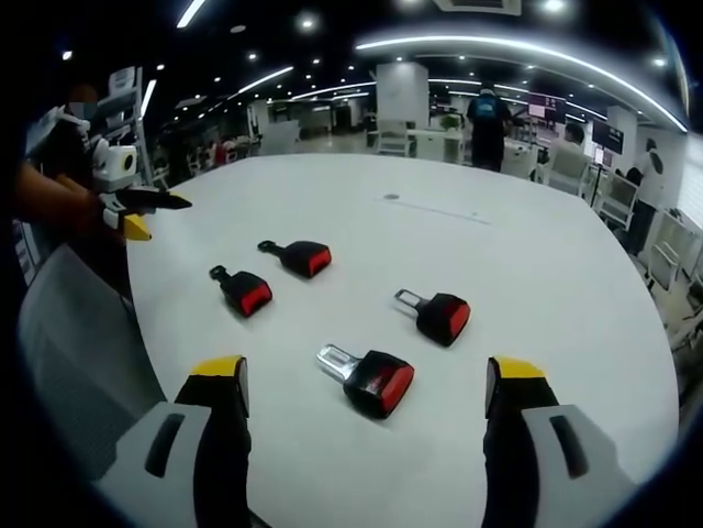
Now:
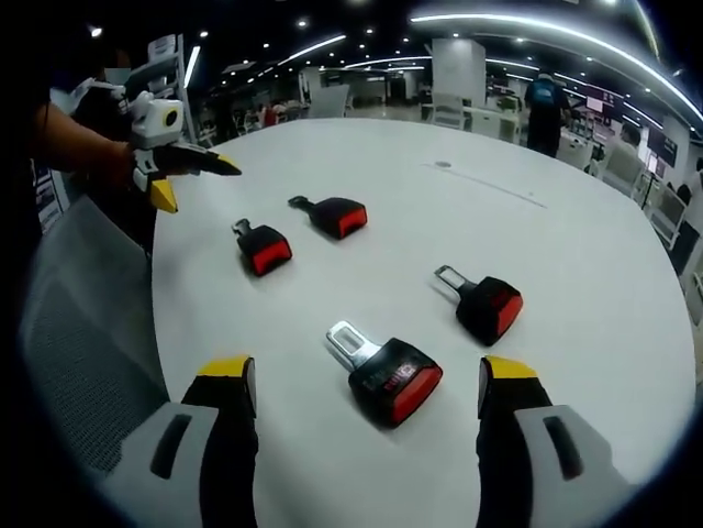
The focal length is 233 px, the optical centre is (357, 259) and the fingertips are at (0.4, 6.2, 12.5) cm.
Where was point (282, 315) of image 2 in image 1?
[275, 346]
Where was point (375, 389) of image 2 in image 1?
[365, 389]
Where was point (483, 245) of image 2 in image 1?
[433, 267]
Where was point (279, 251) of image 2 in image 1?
[261, 293]
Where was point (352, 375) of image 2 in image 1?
[345, 384]
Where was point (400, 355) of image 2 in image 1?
[380, 362]
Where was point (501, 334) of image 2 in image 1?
[456, 336]
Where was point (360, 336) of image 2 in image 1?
[344, 354]
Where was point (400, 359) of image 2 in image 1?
[380, 364]
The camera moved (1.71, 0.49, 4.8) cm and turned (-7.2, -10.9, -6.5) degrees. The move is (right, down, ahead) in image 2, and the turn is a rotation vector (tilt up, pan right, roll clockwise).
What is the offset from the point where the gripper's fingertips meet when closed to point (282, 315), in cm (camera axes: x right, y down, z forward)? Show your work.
Match in image 1: (275, 346)
Lens distortion: too large to triangulate
Depth by eye ≈ 20.6 cm
Right of the camera ≈ -7.0 cm
Down from the camera ≈ 5.2 cm
From the fingertips = (right, down, depth) - fingertips = (-7.0, 5.2, 20.6) - (0.4, 6.2, 12.5) = (-7.4, -1.0, 8.1) cm
Would closing now pinch that exact spot? no
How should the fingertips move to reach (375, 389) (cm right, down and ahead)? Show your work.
Match in image 1: (365, 389)
Lens distortion: too large to triangulate
Depth by eye ≈ 12.5 cm
Right of the camera ≈ 1.1 cm
Down from the camera ≈ 7.9 cm
From the fingertips = (right, down, depth) - fingertips = (1.1, 7.9, 12.5) - (0.4, 6.2, 12.5) = (0.7, 1.7, 0.0) cm
Would closing now pinch that exact spot? maybe
